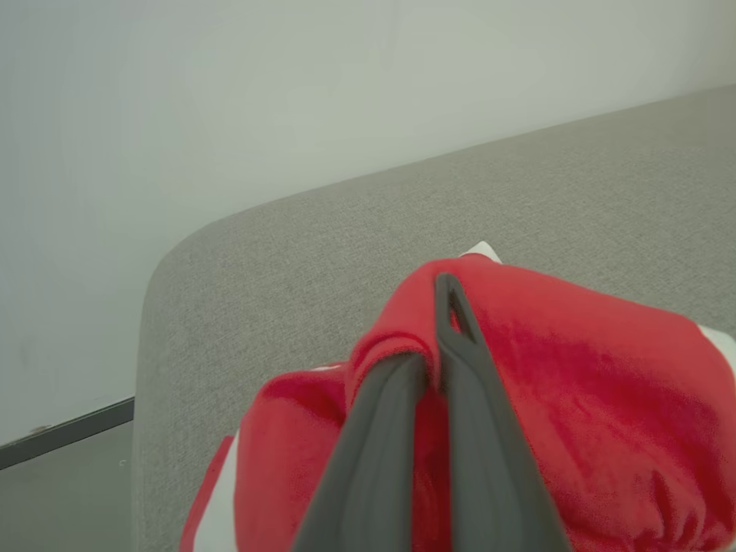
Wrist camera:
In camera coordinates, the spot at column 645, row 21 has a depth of 409 millimeters.
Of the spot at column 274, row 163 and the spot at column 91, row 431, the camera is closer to the spot at column 274, row 163.
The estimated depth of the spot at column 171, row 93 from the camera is 354 millimeters.
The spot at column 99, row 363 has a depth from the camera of 568 millimeters.
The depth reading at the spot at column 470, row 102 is 430 millimeters.
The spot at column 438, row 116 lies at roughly 433 millimeters from the camera.
